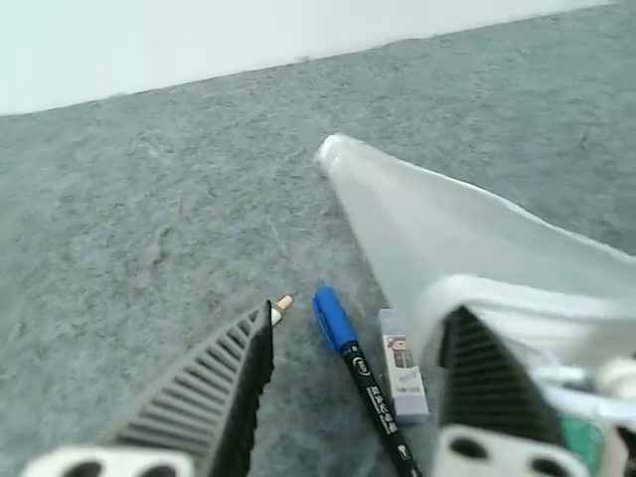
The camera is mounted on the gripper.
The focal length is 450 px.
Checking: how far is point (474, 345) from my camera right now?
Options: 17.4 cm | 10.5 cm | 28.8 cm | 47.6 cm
10.5 cm
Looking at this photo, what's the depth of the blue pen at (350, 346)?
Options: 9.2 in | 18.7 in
9.2 in
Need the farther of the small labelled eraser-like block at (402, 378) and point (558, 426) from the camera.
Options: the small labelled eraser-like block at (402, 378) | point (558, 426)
the small labelled eraser-like block at (402, 378)
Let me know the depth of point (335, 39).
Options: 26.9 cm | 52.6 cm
52.6 cm
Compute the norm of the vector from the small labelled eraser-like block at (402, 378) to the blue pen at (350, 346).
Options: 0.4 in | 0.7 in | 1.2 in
1.2 in
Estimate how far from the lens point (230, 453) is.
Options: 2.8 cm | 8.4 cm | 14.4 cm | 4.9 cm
8.4 cm
